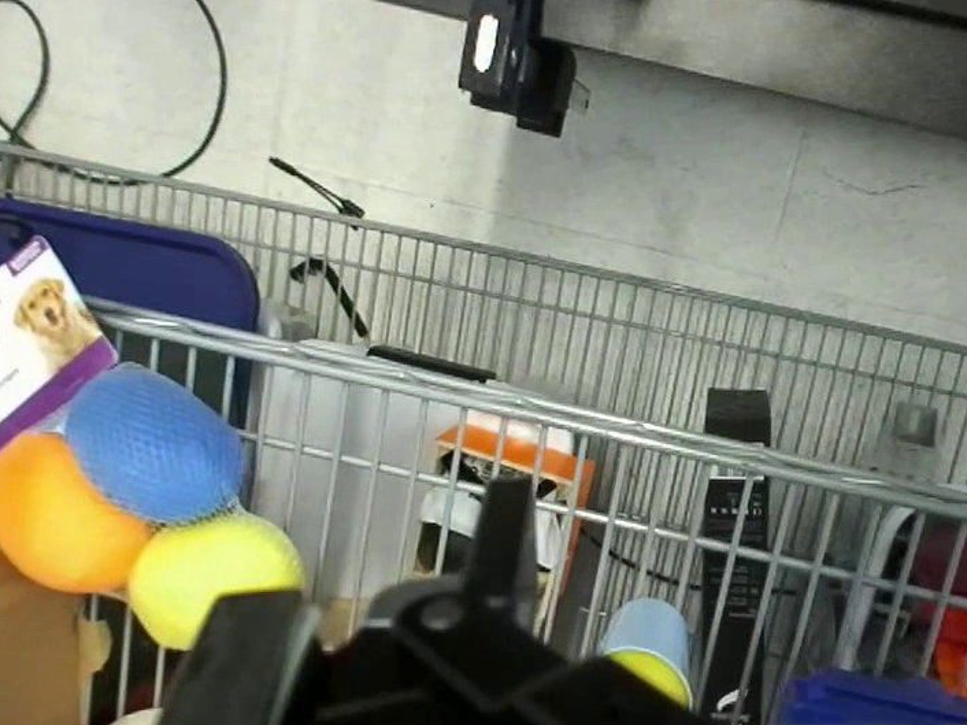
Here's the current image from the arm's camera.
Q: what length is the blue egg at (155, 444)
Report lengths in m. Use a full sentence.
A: Measured end to end, the blue egg at (155, 444) is approximately 0.084 metres.
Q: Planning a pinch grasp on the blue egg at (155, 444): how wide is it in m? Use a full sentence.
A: The physical width of the blue egg at (155, 444) comes out to 0.058 metres.
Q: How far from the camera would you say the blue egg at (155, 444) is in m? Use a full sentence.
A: Along the camera's viewing axis, the blue egg at (155, 444) is 0.446 metres out.
